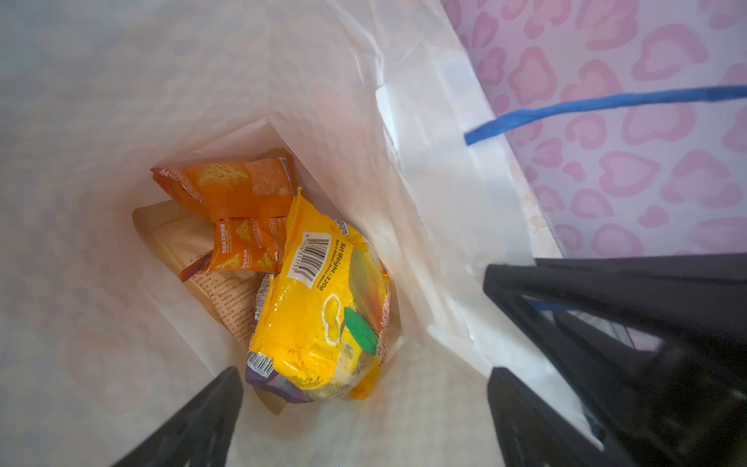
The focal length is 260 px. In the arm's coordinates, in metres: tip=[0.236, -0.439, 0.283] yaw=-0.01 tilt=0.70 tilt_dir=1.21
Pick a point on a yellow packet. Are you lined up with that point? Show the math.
Yellow packet: pixel (320, 333)
Spot straight below the gripper: (322, 335)
Error right in the picture ≈ -0.001 m
Error up in the picture ≈ 0.001 m
Picture right, in the arm's axes = (cos(yaw), sin(yaw)) = (cos(-0.01), sin(-0.01)) = (1.000, -0.010)
Picture up, in the arm's axes = (-sin(yaw), cos(yaw)) = (0.010, 1.000)
Move = error right × picture right + error up × picture up = -0.001 × (1.000, -0.010) + 0.001 × (0.010, 1.000) = (-0.001, 0.001) m
Target = tip + move = (0.236, -0.439) + (-0.001, 0.001) = (0.235, -0.438) m
Distance to move = √((-0.001)² + 0.001²) = 0.001 m
Lined up (within 0.02 m)? 0.001 < 0.02, so yes
